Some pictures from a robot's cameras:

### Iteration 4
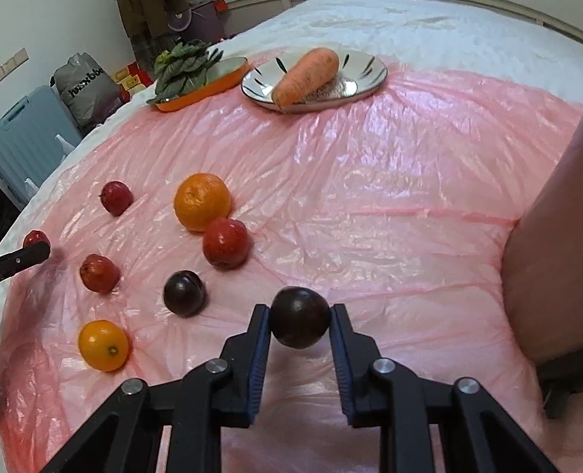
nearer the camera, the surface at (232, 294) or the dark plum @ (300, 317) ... The dark plum @ (300, 317).

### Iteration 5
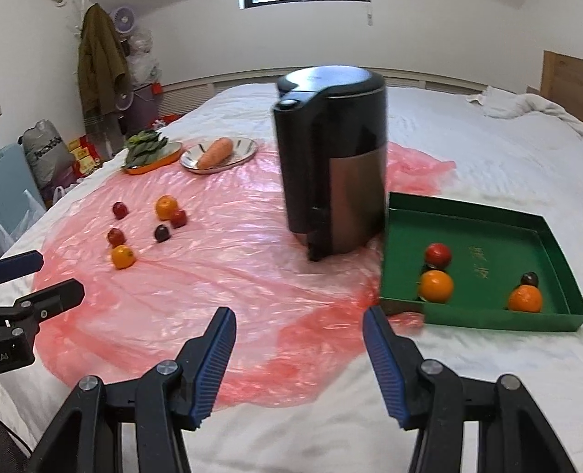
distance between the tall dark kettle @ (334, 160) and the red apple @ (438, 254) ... 6.7 inches.
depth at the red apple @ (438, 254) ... 12.4 inches.
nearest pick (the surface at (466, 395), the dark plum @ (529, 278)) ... The surface at (466, 395).
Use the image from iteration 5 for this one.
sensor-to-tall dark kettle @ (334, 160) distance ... 11.7 inches.
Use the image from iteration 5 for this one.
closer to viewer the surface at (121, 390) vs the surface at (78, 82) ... The surface at (121, 390).

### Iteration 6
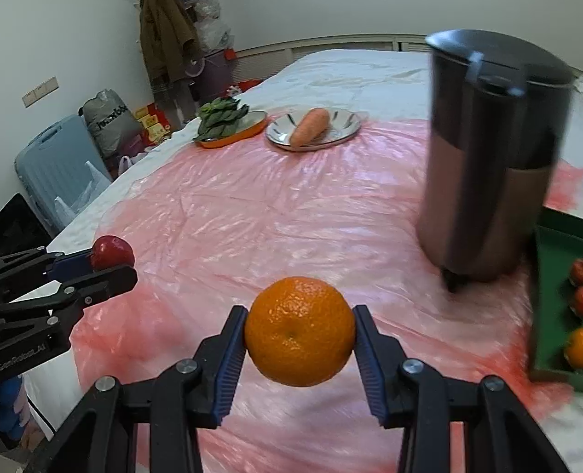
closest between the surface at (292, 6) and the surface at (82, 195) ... The surface at (82, 195).

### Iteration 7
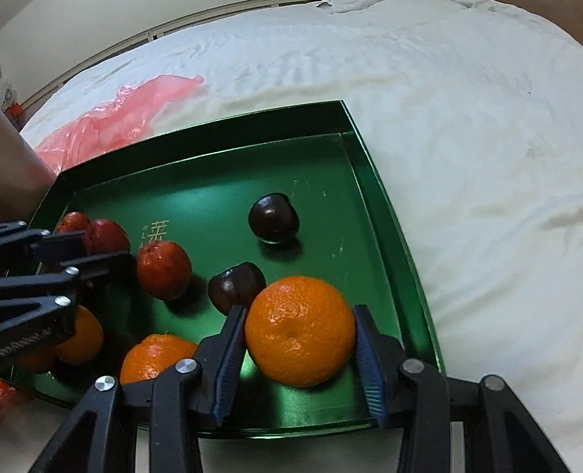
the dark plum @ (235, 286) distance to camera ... 4.9 inches.
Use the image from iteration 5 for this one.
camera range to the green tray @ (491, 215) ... 15.2 inches.
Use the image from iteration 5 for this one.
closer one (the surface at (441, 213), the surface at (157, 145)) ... The surface at (441, 213).
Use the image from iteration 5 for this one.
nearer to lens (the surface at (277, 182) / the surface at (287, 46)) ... The surface at (277, 182).
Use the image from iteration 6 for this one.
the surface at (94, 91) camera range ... 49.5 inches.
